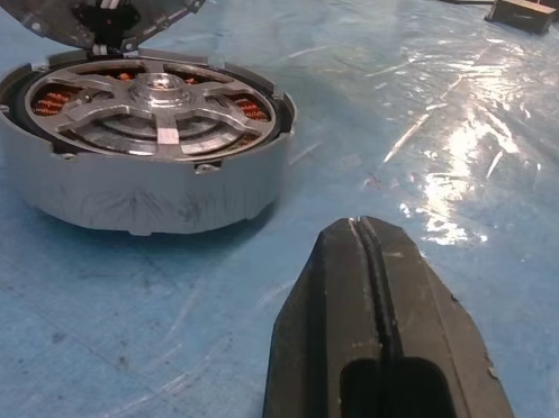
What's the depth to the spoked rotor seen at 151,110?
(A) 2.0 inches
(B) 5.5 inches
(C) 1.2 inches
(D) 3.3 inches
B
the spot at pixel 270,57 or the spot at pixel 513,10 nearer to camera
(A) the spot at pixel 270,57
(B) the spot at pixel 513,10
A
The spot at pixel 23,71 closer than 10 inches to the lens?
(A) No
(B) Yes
B
